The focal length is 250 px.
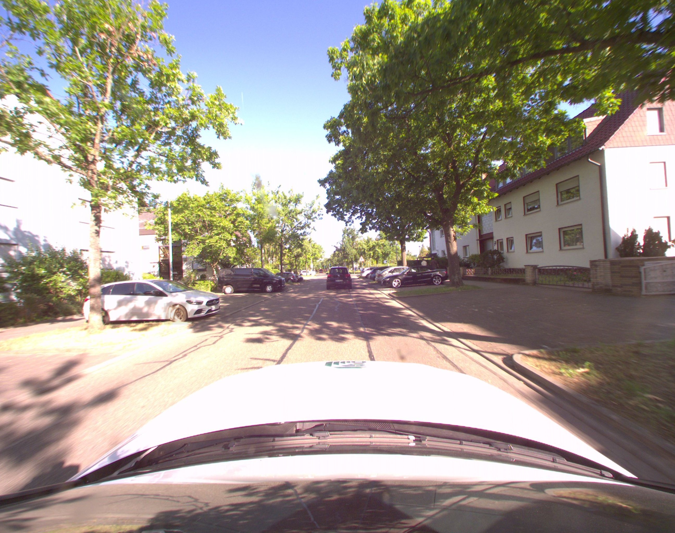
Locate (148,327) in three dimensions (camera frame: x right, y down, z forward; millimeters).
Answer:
(-5962, 1896, 7753)

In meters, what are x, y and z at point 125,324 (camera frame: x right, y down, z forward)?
(-7.33, 1.99, 8.54)

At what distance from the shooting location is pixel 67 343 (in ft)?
20.5

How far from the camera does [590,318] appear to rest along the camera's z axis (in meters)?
5.66

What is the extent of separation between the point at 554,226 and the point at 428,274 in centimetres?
848

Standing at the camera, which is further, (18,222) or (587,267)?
(18,222)

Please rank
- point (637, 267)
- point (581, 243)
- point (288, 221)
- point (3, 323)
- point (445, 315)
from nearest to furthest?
1. point (445, 315)
2. point (637, 267)
3. point (3, 323)
4. point (581, 243)
5. point (288, 221)

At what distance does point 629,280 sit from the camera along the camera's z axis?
311 inches

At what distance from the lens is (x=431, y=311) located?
7.98 meters

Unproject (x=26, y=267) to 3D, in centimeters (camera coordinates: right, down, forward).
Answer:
(-1296, 10, 1036)

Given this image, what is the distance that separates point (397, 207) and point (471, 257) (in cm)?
1437

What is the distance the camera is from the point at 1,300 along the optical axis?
819cm

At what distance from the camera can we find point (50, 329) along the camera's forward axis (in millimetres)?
8233

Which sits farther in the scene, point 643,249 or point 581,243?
point 581,243

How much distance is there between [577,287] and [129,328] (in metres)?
16.1

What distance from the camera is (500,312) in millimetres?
7096

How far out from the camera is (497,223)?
22279 mm

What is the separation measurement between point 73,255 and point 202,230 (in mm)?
14639

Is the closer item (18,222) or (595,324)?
(595,324)

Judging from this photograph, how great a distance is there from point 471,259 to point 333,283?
1549 centimetres

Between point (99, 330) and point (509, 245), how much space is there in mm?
24982

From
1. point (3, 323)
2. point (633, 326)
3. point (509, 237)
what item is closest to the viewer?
point (633, 326)

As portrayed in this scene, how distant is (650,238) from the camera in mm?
11636
